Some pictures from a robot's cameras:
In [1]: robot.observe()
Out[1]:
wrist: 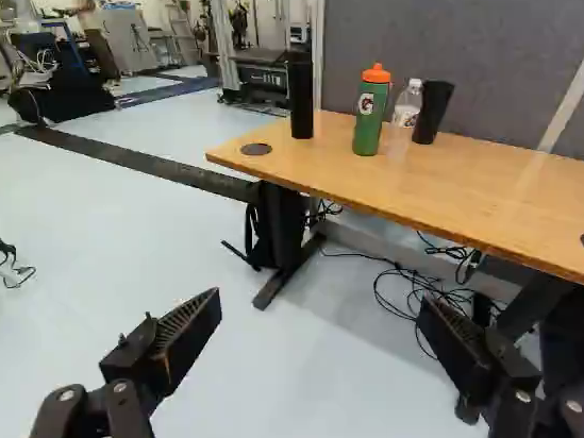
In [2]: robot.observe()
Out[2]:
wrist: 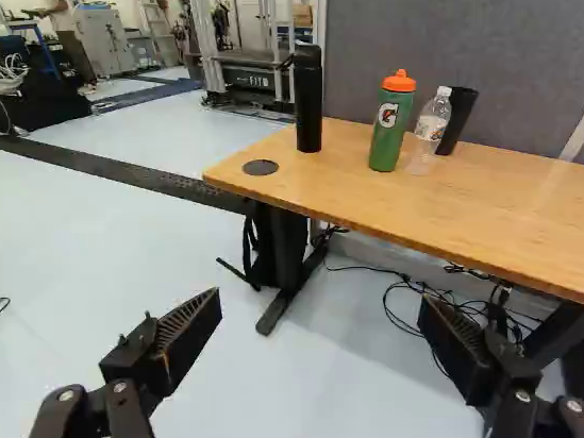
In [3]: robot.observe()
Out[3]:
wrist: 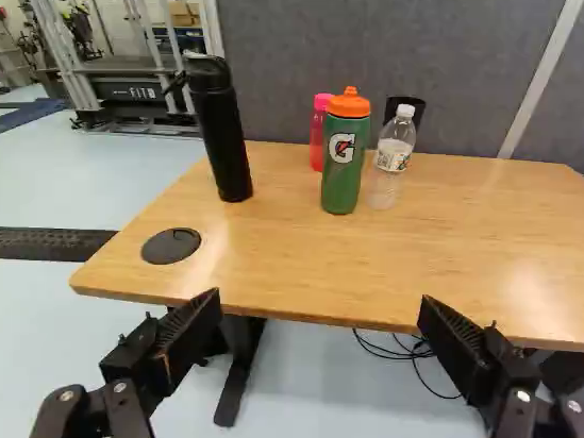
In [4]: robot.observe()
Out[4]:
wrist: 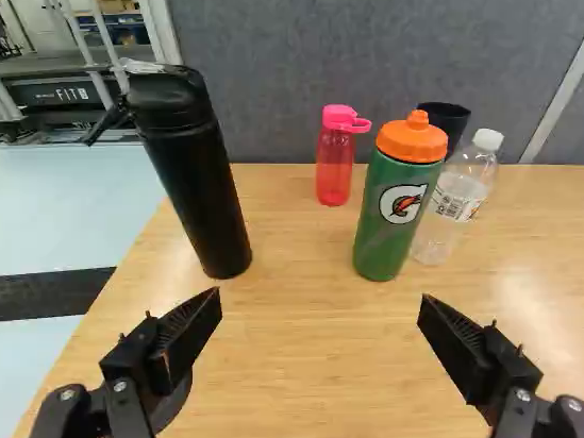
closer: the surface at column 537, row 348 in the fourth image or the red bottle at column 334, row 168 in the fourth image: the surface at column 537, row 348 in the fourth image
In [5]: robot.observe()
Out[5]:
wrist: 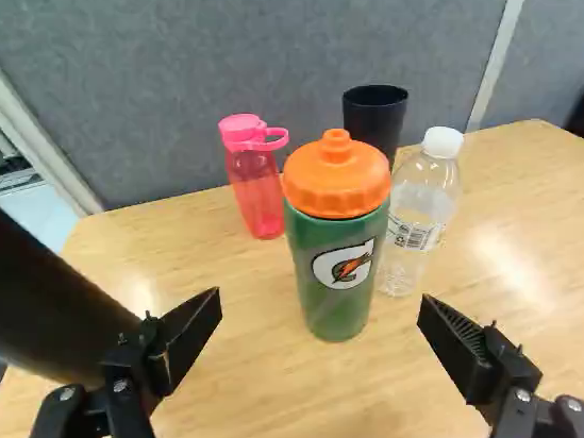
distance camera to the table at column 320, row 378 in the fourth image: 24.5 cm
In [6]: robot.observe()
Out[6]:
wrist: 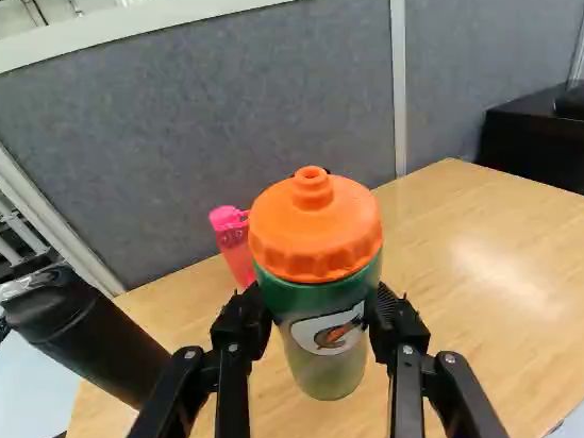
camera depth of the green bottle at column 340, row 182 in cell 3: 46.1 cm
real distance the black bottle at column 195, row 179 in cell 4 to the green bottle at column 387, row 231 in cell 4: 21.2 cm
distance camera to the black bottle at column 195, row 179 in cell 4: 25.7 cm
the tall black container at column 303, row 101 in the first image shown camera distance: 76.2 cm
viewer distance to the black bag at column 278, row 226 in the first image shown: 104.5 cm
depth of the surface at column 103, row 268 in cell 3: 38.9 cm
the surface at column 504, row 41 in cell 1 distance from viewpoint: 69.8 cm
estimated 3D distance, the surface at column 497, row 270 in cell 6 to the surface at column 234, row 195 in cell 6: 57.8 cm
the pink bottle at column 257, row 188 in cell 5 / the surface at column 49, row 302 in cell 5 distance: 22.6 cm
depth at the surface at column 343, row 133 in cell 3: 40.8 cm
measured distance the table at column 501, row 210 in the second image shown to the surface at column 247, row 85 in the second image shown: 315.0 cm
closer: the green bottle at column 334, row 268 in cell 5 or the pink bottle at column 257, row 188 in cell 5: the green bottle
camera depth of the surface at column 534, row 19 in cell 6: 72.8 cm
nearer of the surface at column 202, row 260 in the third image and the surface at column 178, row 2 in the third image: the surface at column 202, row 260 in the third image
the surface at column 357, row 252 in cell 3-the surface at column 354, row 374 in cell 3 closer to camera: the surface at column 357, row 252 in cell 3
